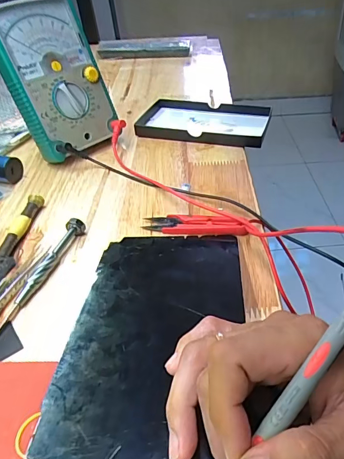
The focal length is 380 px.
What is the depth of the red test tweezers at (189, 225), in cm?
36.6
